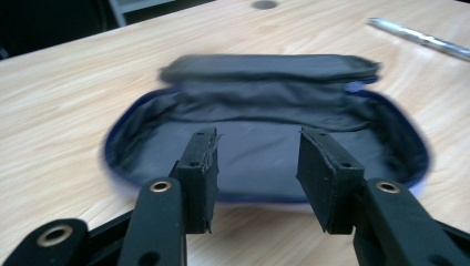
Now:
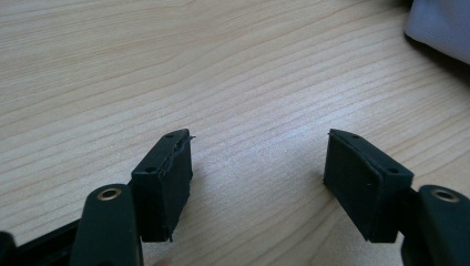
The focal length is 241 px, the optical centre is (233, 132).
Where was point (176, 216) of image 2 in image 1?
on the gripper
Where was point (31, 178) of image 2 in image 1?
out of view
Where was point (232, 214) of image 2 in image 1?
out of view
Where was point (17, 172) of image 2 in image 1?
out of view
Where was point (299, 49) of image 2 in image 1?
hidden
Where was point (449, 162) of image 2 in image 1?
out of view
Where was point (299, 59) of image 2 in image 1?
hidden
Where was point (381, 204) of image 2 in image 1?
on the gripper
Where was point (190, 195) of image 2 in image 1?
on the gripper
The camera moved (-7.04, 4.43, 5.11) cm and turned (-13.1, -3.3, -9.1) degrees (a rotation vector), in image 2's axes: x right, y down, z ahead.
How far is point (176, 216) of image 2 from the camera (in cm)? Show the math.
In image 1: it moves with the camera, so can't triangulate
Depth by eye ≈ 7.7 cm
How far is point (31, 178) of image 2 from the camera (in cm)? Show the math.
In image 1: out of view, so can't triangulate
Depth by eye ≈ 10.7 cm
